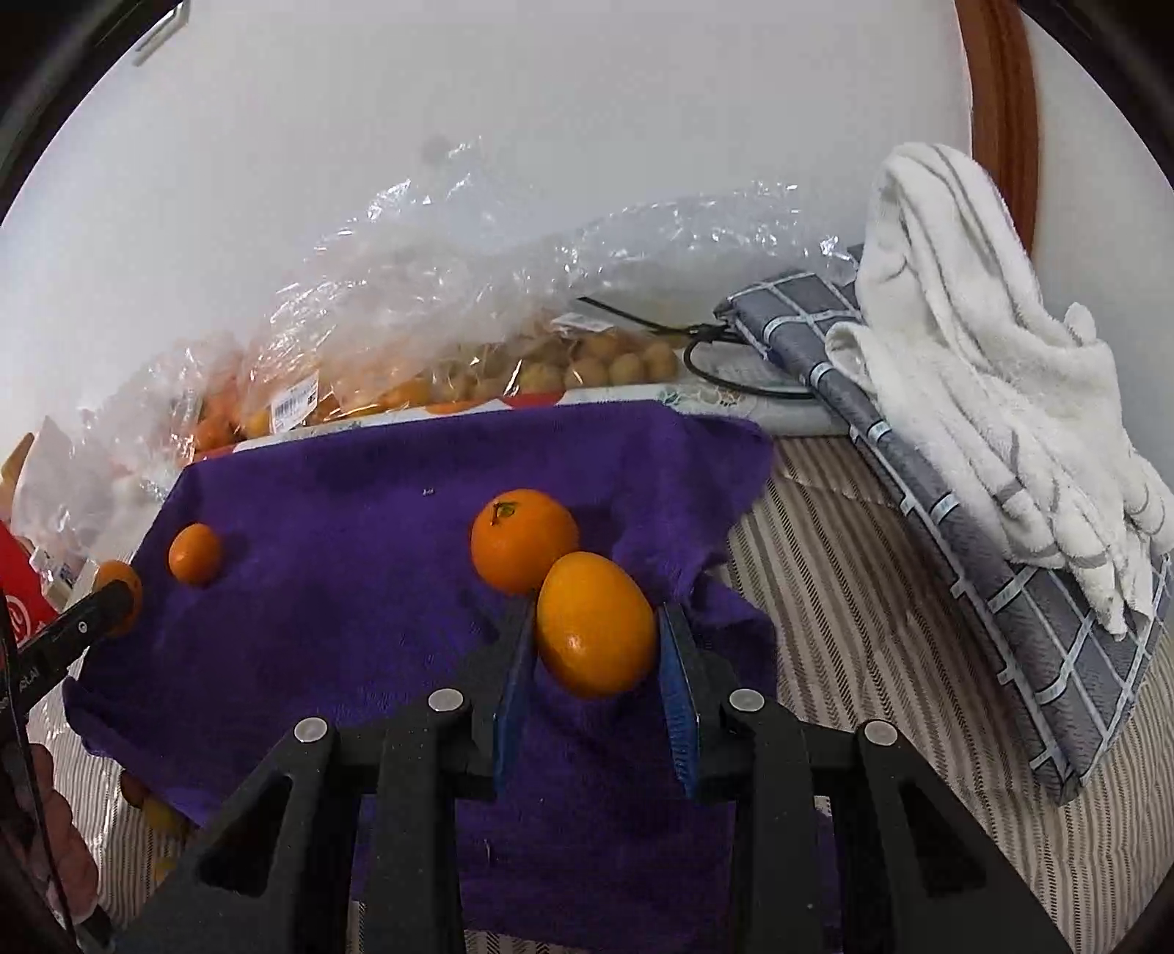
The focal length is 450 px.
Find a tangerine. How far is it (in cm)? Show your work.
Location: (523, 531)
Edge pixels: (482, 579), (555, 500)
Size in the image = sqrt((555 - 482)^2 + (579 - 500)^2) = 108 px
Real size: about 4.1 cm
Depth = focal length * real size / size in the image = 450 * 4.1 / 108 = 17.1 cm
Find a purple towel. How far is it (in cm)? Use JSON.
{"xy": [348, 597], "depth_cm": 18.3}
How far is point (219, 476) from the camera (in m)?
0.226
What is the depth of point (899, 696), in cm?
12.9
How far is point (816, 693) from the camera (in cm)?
13.9
